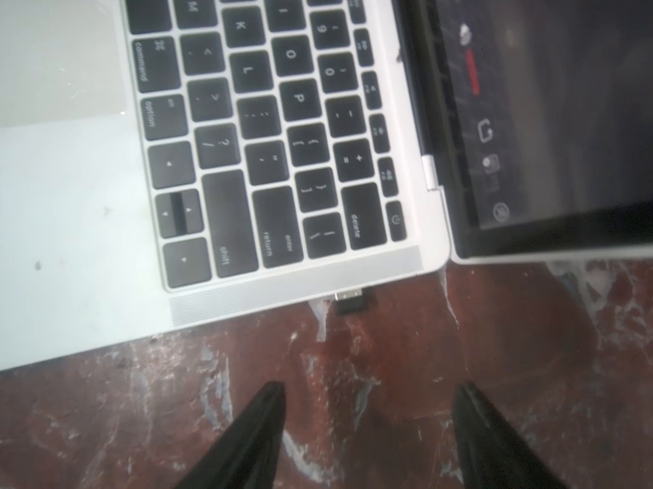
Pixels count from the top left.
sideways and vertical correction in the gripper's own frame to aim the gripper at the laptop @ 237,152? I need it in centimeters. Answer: Shift 5.6 cm to the left and 6.4 cm up.
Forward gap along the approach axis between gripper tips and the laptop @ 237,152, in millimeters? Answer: 58 mm more.
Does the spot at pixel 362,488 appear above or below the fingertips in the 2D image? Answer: The spot at pixel 362,488 appears below the fingertips in the 2D image.
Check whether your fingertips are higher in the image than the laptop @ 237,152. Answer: No.
